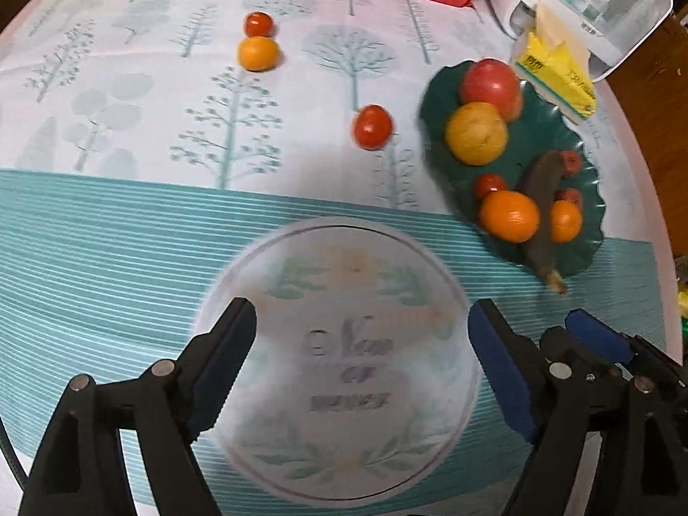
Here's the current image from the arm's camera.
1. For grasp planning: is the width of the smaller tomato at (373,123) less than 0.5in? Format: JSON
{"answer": false}
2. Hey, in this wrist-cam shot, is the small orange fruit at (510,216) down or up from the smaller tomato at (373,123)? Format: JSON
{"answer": "down"}
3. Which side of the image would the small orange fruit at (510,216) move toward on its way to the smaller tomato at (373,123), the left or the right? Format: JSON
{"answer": "left"}
